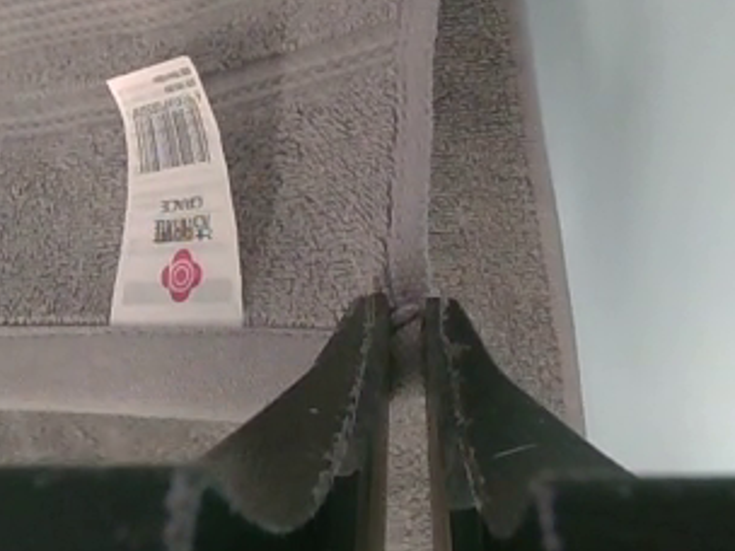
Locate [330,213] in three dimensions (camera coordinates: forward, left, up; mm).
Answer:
(190, 7, 13)

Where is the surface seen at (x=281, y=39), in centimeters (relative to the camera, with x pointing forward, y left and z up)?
(20.7, 1.9, 5.2)

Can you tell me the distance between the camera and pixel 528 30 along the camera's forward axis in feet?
0.73

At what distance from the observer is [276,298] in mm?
194

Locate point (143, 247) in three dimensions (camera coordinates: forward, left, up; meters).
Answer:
(0.214, 0.050, 0.006)

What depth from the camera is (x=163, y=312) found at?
0.21 m

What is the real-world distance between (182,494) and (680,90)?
203 millimetres

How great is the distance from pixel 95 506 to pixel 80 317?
0.651ft

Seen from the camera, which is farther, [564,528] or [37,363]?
[37,363]

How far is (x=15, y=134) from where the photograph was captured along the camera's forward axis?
24.1 centimetres

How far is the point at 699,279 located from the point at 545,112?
0.06 meters

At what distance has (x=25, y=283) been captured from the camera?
0.23m

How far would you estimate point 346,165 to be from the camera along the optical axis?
190mm

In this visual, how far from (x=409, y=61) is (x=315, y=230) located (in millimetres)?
39

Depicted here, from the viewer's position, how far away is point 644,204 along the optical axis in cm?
22.5

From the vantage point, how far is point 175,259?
8.22 inches

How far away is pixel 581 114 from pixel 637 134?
0.01 meters

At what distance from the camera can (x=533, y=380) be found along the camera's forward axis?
23.4cm

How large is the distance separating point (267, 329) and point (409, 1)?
0.07 meters

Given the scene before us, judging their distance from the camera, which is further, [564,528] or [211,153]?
[211,153]
